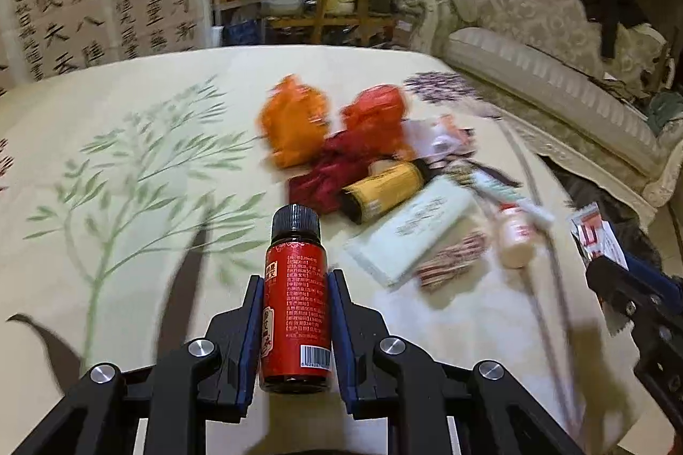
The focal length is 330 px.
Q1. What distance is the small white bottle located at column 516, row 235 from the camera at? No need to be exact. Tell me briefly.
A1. That's 16 centimeters.

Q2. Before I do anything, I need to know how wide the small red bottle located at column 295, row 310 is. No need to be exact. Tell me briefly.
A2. Something like 2 centimeters.

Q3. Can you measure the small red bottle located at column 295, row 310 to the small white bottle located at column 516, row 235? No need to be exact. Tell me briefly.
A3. About 14 centimeters, straight-line.

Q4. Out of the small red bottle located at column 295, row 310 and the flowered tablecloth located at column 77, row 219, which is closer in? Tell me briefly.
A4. The small red bottle is closer to the camera.

